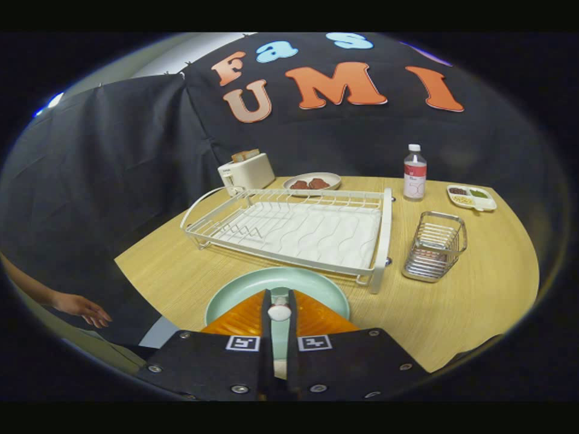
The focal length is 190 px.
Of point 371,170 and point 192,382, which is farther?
point 371,170

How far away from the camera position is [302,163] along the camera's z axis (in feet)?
2.73

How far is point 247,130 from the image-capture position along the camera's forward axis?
2.838ft

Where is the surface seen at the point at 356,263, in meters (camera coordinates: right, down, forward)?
(0.118, 0.079, 0.310)

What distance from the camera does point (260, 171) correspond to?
743mm

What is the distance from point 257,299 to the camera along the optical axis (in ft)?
0.40

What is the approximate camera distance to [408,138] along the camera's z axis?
22.14 inches

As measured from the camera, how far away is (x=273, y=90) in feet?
2.27

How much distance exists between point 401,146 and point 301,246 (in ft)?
1.80

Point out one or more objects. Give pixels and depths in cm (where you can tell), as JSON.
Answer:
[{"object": "clear bottle", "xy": [415, 173]}, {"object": "white toaster", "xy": [246, 170], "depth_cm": 66.6}, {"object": "small divided dish", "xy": [471, 197]}, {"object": "white wire dish rack", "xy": [298, 229]}, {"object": "pale green plate", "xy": [250, 286], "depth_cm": 29.6}, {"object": "small white spoon", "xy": [279, 312]}]

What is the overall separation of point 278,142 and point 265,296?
80.9 cm

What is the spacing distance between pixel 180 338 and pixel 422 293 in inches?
11.93

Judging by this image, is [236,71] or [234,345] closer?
[234,345]

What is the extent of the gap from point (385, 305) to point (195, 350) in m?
0.26

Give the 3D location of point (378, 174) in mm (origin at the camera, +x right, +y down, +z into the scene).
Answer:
(351, -170, 680)

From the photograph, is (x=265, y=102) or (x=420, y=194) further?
(x=265, y=102)

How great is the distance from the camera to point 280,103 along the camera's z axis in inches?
28.34

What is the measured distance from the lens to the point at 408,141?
1.858ft
